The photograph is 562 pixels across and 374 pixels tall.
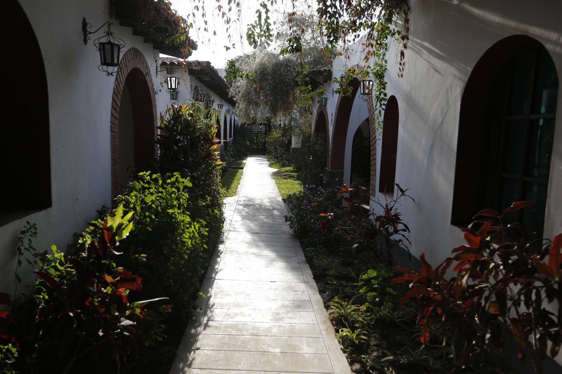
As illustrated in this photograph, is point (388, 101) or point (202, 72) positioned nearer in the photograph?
point (388, 101)

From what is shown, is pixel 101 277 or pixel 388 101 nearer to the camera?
pixel 101 277

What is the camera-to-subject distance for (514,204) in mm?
2297

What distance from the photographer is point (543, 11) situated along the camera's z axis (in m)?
2.53

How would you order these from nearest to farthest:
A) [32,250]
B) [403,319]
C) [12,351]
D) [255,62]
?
1. [12,351]
2. [32,250]
3. [403,319]
4. [255,62]

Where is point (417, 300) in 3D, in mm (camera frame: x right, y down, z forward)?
(931, 776, 2922)

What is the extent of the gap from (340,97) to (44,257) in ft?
26.0

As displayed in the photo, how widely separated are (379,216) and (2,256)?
3313mm

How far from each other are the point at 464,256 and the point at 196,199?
133 inches

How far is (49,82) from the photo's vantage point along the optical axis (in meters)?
3.13

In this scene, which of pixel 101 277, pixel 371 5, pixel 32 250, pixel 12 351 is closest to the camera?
pixel 12 351

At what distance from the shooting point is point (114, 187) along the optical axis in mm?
4941

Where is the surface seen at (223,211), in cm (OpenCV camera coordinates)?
(-94, 41, 698)

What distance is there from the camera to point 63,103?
11.1 feet

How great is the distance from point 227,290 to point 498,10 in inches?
134

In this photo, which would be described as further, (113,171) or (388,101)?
(388,101)

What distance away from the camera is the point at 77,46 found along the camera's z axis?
3686 millimetres

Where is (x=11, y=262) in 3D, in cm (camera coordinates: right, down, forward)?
(-167, 47, 265)

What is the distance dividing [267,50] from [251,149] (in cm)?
1602

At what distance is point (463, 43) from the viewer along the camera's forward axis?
351 centimetres

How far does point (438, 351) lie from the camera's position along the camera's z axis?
315 cm

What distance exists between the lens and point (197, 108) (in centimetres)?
654

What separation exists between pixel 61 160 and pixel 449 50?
3.40 m
